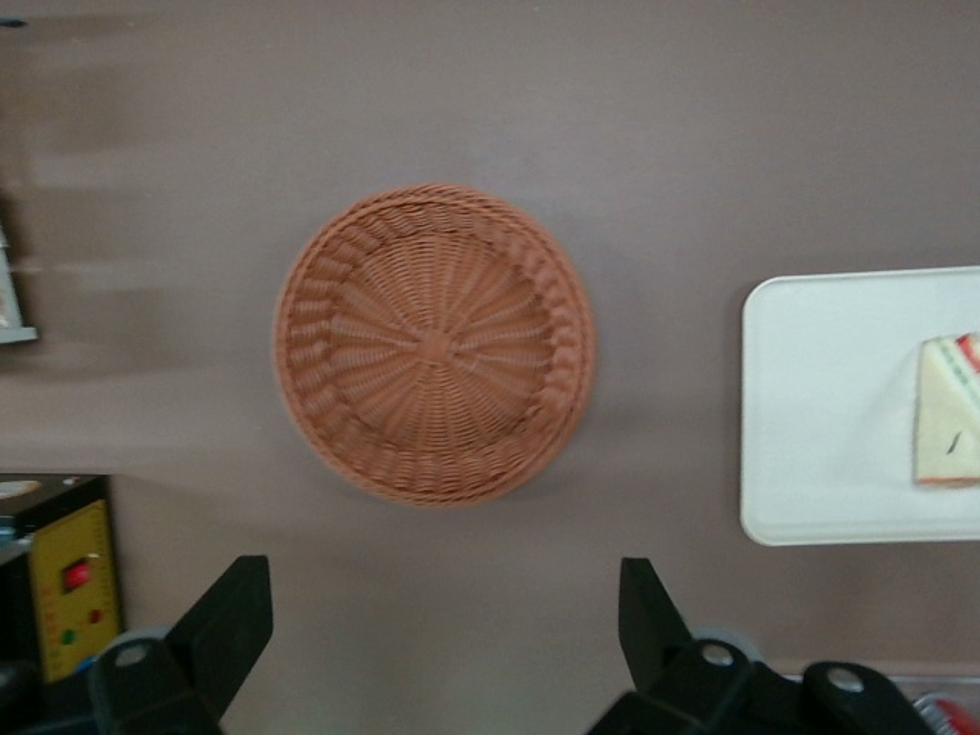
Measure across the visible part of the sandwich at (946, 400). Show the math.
Actual size ≈ 14.6 cm
Opposite edges: (946, 337), (946, 486)
Size in pixels = 486 - 337 = 149 px
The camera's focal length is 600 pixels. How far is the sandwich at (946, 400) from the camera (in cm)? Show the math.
Distance from the camera = focal length × actual size / size in pixels = 600 × 14.6 / 149 = 58.8 cm
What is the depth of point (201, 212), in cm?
58.2
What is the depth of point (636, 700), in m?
0.09
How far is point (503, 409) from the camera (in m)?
0.58
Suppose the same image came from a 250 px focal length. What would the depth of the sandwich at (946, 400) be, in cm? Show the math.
Distance from the camera = focal length × actual size / size in pixels = 250 × 14.6 / 149 = 24.5 cm
